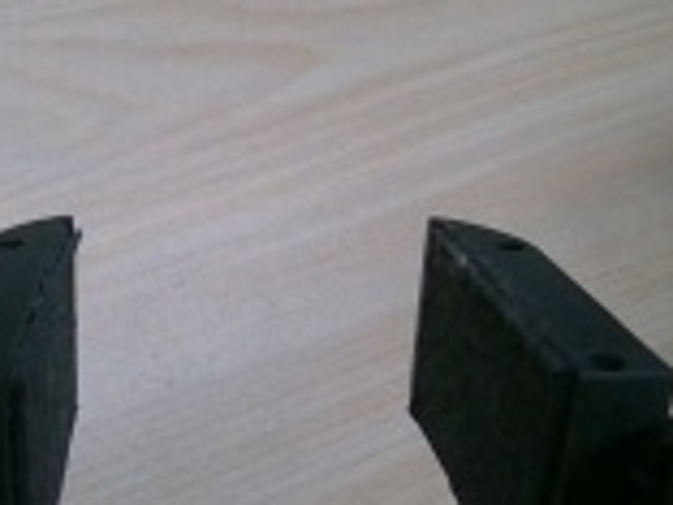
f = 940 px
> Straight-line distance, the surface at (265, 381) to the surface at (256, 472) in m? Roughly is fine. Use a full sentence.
Between the surface at (265, 381) and the surface at (256, 472), the distance is 0.02 metres.
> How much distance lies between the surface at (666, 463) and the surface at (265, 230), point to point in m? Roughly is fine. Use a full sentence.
The vector from the surface at (666, 463) to the surface at (265, 230) has a length of 0.13 metres.
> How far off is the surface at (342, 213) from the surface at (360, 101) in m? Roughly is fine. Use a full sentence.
The vector from the surface at (360, 101) to the surface at (342, 213) has a length of 0.04 metres.
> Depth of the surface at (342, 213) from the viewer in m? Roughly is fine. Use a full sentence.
The distance between the lens and the surface at (342, 213) is 0.22 metres.
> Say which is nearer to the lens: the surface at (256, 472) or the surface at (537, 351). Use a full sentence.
Looking at the surface at (256, 472) and the surface at (537, 351), what sits nearer the lens is the surface at (537, 351).
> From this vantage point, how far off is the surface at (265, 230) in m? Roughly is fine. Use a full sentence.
From the lens, the surface at (265, 230) is about 0.21 metres away.
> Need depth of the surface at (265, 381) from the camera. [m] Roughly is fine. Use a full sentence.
The distance between the camera and the surface at (265, 381) comes out to 0.19 metres.
